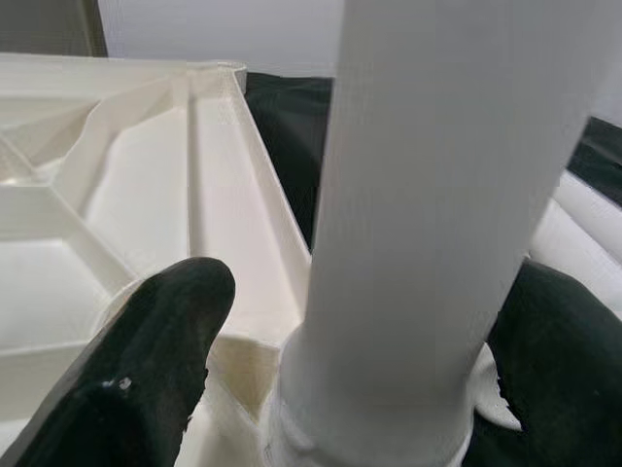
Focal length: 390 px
Q1. What's the depth to point [319, 349] in cm?
A1. around 7.1 cm

Q2. How much distance separates the camera from point [132, 302] in cm?
A2. around 6.8 cm

Q3. Does point [522, 319] fall at a range of less than 10 cm from the camera?
A3. yes

Q4. what's the real distance point [522, 319] to point [319, 349]
Answer in cm.
A4. around 3.9 cm

